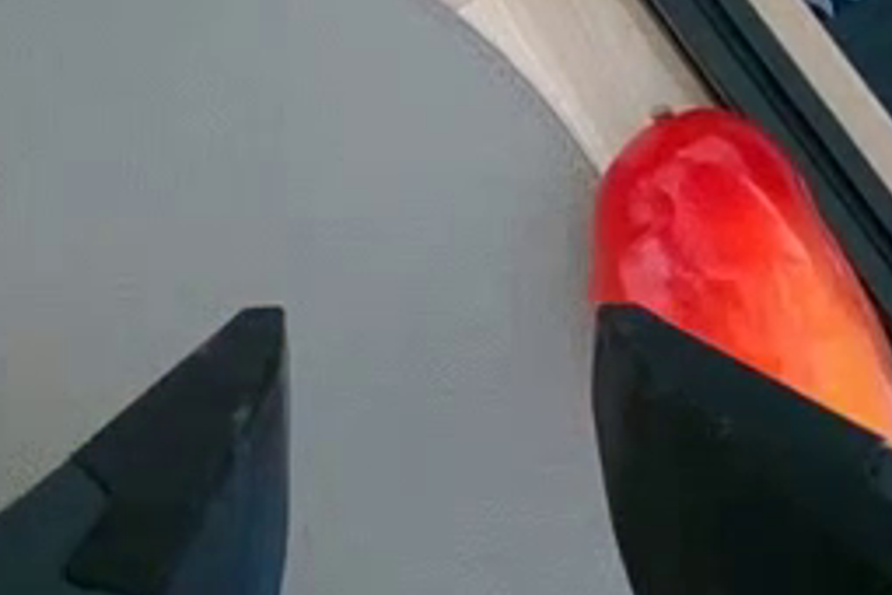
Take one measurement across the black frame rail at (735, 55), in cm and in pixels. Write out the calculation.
Real size ≈ 2.3 cm
Edge pixels: (704, 79), (771, 29)
Size in the image = √((771 - 704)² + (79 - 29)²) = 84 px
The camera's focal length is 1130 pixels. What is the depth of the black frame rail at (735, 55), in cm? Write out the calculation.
Depth = focal length · real size / size in the image = 1130 · 2.3 / 84 = 30.9 cm
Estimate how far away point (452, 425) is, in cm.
32.2
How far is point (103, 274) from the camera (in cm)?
34.3
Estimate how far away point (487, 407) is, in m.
0.321
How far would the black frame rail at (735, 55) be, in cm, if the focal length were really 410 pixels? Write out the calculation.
Depth = focal length · real size / size in the image = 410 · 2.3 / 84 = 11.2 cm
